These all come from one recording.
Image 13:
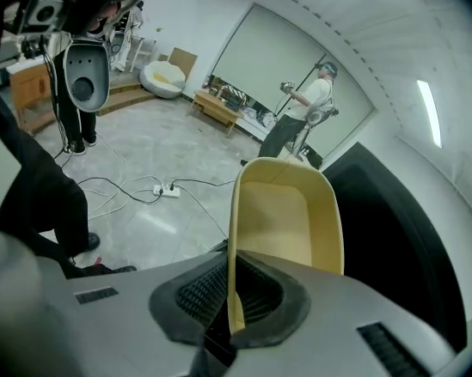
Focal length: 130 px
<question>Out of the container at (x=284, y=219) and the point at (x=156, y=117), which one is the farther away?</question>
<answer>the point at (x=156, y=117)</answer>
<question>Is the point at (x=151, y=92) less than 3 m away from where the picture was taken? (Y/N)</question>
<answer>Y</answer>
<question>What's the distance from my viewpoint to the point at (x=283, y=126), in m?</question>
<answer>1.42 m</answer>
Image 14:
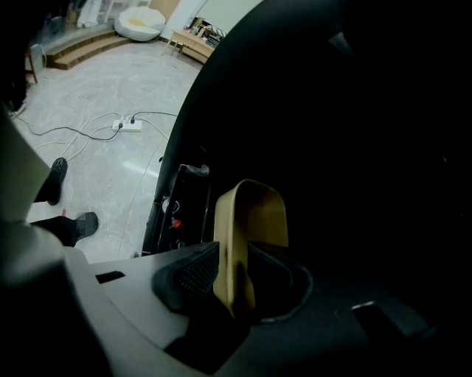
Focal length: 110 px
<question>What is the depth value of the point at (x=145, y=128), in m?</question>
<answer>0.66 m</answer>
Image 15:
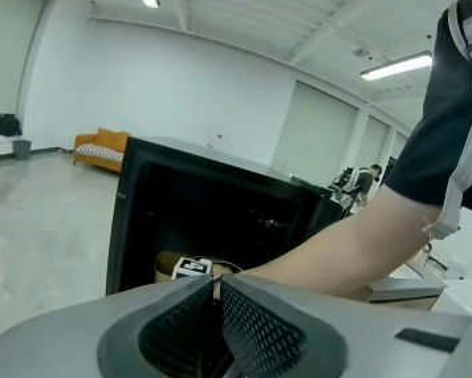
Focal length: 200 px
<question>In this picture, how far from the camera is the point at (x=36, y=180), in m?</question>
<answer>1.95 m</answer>
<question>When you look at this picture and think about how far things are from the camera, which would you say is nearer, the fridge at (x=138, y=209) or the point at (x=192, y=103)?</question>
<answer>the fridge at (x=138, y=209)</answer>
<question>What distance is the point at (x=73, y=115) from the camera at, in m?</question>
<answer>3.14 m</answer>
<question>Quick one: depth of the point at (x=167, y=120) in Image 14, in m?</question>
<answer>0.80 m</answer>
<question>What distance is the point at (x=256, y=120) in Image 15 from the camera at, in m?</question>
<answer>3.85 m</answer>
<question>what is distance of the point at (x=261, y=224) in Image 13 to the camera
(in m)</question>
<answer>0.15 m</answer>
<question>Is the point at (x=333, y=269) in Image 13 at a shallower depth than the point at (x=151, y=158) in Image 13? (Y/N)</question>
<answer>Y</answer>
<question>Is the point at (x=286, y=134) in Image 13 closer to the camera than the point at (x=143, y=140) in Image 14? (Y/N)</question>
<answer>N</answer>
